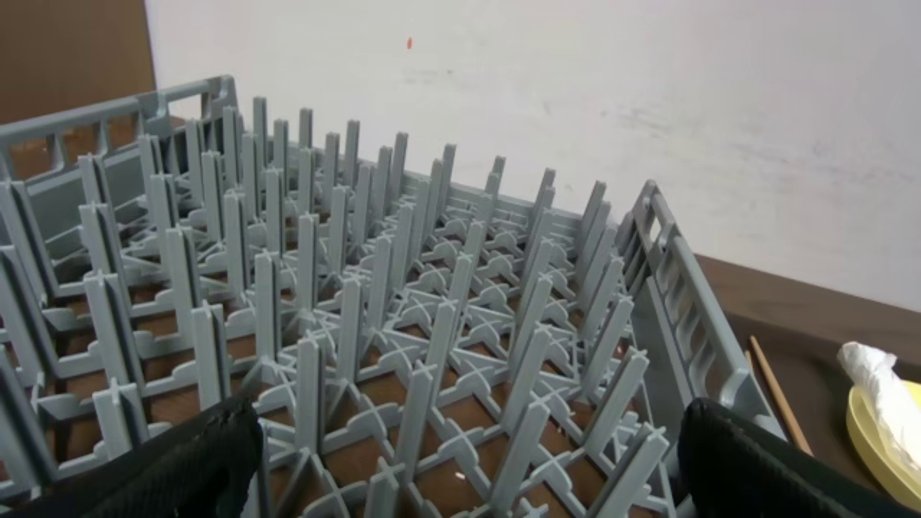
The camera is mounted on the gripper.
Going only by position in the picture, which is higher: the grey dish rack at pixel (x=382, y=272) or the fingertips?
In the picture, the grey dish rack at pixel (x=382, y=272) appears higher than the fingertips.
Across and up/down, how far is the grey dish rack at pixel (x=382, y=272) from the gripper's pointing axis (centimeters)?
Shift 5 centimeters left and 7 centimeters down.
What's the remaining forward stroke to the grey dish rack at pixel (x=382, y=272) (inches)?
8 inches more.
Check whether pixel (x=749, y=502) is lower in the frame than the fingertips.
Yes.
